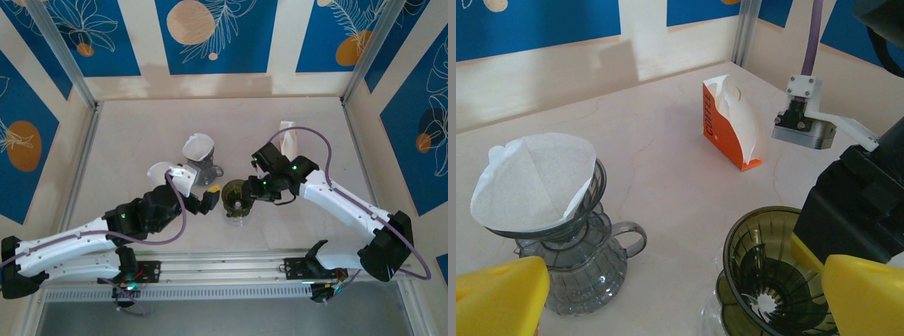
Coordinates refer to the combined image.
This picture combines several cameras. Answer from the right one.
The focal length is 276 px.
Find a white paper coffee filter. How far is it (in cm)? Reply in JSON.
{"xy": [533, 178], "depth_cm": 26.1}
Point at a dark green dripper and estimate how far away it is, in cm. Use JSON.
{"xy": [774, 269], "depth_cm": 25.9}
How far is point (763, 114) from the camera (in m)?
0.657
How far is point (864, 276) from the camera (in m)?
0.074
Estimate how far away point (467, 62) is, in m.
0.499
